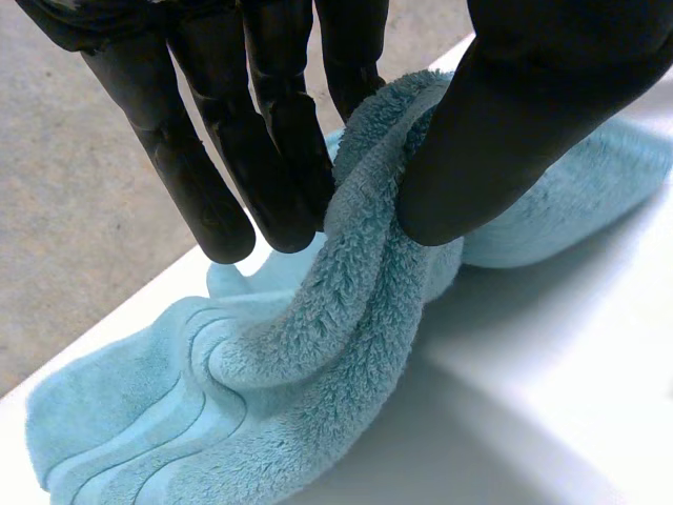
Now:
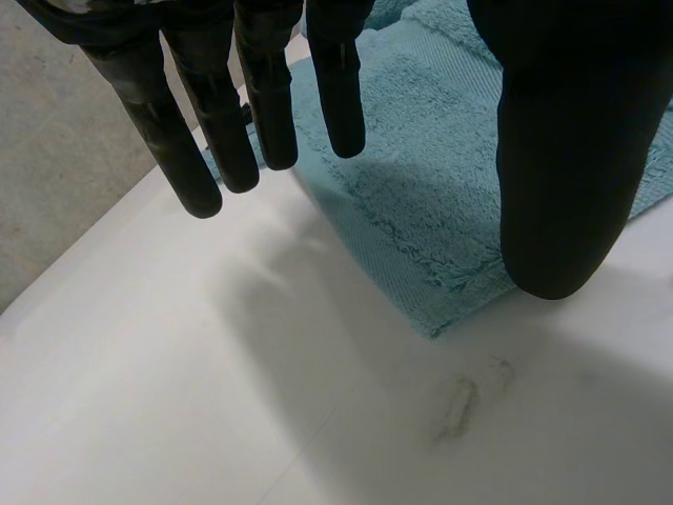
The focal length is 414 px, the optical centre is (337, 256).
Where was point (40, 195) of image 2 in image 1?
out of view
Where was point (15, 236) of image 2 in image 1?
out of view
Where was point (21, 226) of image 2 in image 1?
out of view
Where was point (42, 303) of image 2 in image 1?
out of view
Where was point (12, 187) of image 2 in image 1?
out of view
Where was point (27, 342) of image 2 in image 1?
out of view
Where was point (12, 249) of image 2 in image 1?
out of view
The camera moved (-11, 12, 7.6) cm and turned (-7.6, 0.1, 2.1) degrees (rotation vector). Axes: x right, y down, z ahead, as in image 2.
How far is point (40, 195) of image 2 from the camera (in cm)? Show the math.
Same point in image 1: out of view, so can't triangulate
Estimated depth ≈ 54.1 cm
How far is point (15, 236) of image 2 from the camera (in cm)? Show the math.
Same point in image 1: out of view, so can't triangulate
Estimated depth ≈ 54.2 cm
